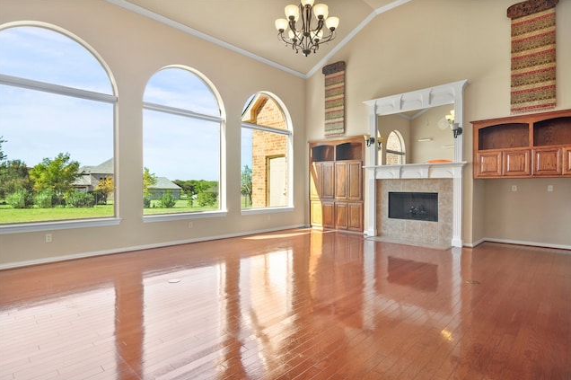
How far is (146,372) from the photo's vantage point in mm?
2007

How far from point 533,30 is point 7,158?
8.71 m

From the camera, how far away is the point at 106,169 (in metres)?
5.35

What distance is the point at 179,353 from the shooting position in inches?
88.0

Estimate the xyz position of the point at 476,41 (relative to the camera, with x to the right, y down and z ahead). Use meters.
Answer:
(3.69, -2.87, 6.05)

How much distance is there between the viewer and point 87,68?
5.11 meters

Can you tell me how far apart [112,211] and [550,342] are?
5.92 m

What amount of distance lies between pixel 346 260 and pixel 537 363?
3.02m

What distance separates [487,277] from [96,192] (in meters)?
6.08

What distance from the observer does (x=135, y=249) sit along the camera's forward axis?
5.61m

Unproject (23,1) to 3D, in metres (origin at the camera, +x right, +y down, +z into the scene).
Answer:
(-3.69, -2.66, 4.38)

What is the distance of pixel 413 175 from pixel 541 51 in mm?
2973

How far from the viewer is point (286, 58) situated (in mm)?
7953

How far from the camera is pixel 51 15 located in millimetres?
4614

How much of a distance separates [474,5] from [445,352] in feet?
21.5

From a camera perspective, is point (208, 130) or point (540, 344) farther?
point (208, 130)

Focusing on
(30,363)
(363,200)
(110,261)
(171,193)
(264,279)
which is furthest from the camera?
(363,200)

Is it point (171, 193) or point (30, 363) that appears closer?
point (30, 363)

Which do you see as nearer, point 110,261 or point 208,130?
point 110,261

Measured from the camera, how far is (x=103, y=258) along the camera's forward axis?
16.5ft

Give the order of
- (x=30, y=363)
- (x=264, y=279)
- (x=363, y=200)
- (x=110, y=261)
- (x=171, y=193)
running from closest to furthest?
(x=30, y=363)
(x=264, y=279)
(x=110, y=261)
(x=171, y=193)
(x=363, y=200)

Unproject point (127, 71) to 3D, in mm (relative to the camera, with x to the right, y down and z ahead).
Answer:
(-2772, -2085, 5472)

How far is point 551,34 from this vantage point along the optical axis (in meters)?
5.31
